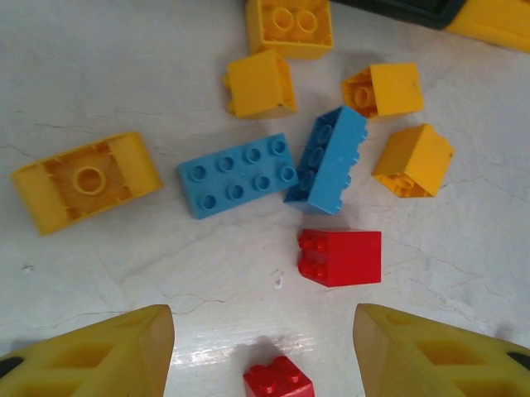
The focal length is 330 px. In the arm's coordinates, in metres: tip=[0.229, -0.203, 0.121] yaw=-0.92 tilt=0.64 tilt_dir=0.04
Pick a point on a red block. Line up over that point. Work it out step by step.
Red block: at (341, 256)
Where the gripper would land: (190, 270)
Offset right in the image ≈ 0.080 m
Offset up in the image ≈ 0.007 m
Image right, in the arm's axes = (cos(yaw), sin(yaw)) = (cos(-0.92), sin(-0.92)) = (0.606, -0.796)
Image up, in the arm's axes = (-sin(yaw), cos(yaw)) = (0.796, 0.606)
Move = offset right × image right + offset up × image up = 0.080 × (0.606, -0.796) + 0.007 × (0.796, 0.606) = (0.054, -0.059) m
Target = tip + move = (0.229, -0.203) + (0.054, -0.059) = (0.283, -0.262) m
Length of the move = √(0.054² + (-0.059)²) = 0.080 m
Lined up to begin with (within 0.02 m)? 0.080 ≥ 0.02, so no
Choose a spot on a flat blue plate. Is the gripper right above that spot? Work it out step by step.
Flat blue plate: at (238, 175)
Where the gripper would land: (190, 270)
Offset right in the image ≈ 0.021 m
Offset up in the image ≈ 0.053 m
Image right, in the arm's axes = (cos(yaw), sin(yaw)) = (cos(-0.92), sin(-0.92)) = (0.606, -0.796)
Image up, in the arm's axes = (-sin(yaw), cos(yaw)) = (0.796, 0.606)
Move = offset right × image right + offset up × image up = 0.021 × (0.606, -0.796) + 0.053 × (0.796, 0.606) = (0.055, 0.015) m
Target = tip + move = (0.229, -0.203) + (0.055, 0.015) = (0.284, -0.188) m
Length of the move = √(0.055² + 0.015²) = 0.057 m
Lined up (within 0.02 m)? 0.057 ≥ 0.02, so no
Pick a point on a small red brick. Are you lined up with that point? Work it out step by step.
Small red brick: at (277, 380)
Where the gripper would land: (190, 270)
Offset right in the image ≈ 0.045 m
Offset up in the image ≈ -0.063 m
Image right, in the arm's axes = (cos(yaw), sin(yaw)) = (cos(-0.92), sin(-0.92)) = (0.606, -0.796)
Image up, in the arm's axes = (-sin(yaw), cos(yaw)) = (0.796, 0.606)
Move = offset right × image right + offset up × image up = 0.045 × (0.606, -0.796) + (-0.063) × (0.796, 0.606) = (-0.023, -0.074) m
Target = tip + move = (0.229, -0.203) + (-0.023, -0.074) = (0.206, -0.277) m
Length of the move = √((-0.023)² + (-0.074)²) = 0.077 m
Lined up (within 0.02 m)? 0.077 ≥ 0.02, so no
